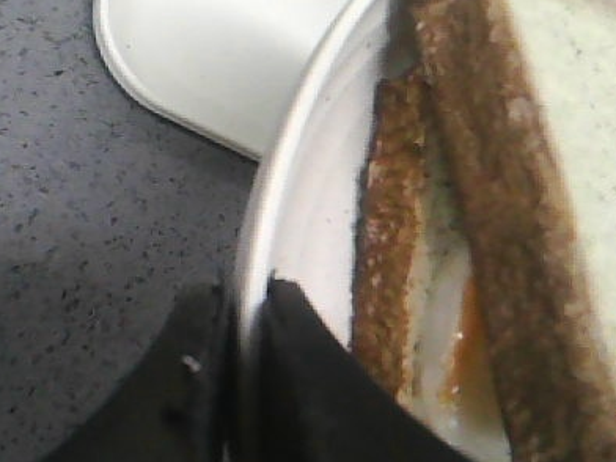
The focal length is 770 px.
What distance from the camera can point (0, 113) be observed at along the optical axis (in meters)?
0.232

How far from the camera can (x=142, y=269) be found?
254 millimetres

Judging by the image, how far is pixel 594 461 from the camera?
0.437 feet

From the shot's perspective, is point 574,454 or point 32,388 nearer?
point 574,454

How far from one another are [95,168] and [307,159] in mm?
123

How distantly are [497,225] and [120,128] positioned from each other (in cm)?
15.7

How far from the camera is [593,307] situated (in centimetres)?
14.0

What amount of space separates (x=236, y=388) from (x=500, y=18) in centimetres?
8.6

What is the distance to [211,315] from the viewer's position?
4.31 inches

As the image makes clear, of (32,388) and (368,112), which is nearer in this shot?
(368,112)

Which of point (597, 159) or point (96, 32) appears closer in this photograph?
point (597, 159)

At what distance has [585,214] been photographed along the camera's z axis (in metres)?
0.146

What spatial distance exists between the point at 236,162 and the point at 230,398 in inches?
7.48

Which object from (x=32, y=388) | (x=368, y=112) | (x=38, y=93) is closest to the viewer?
(x=368, y=112)

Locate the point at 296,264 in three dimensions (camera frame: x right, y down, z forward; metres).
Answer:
(-0.002, 0.006, 0.149)

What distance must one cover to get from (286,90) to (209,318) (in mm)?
229

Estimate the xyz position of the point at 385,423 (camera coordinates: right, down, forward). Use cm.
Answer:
(0.8, 1.9, 8.2)

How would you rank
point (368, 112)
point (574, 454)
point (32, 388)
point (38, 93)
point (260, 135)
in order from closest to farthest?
1. point (574, 454)
2. point (368, 112)
3. point (32, 388)
4. point (38, 93)
5. point (260, 135)

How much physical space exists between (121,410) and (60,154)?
0.177 meters

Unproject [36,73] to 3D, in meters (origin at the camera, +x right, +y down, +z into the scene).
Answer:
(-0.089, -0.052, 0.245)

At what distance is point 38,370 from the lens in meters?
0.222

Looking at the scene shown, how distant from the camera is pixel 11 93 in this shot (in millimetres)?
237

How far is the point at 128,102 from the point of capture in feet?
0.876
